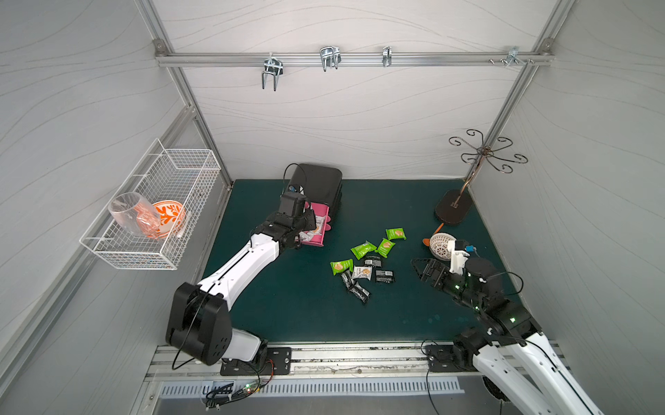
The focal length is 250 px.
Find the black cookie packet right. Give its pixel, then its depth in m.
(385, 276), 0.914 m
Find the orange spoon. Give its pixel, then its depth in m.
(426, 241), 1.005 m
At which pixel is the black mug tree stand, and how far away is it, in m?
(454, 207), 1.123 m
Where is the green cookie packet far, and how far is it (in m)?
(393, 233), 1.036 m
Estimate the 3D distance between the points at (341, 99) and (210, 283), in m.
0.773
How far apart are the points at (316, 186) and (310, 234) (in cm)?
20.1
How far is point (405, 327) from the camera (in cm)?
82.2
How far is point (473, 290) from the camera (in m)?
0.565
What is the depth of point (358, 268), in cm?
93.0
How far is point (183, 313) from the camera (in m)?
0.428
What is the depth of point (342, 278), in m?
0.887
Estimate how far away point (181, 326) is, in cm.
43.0
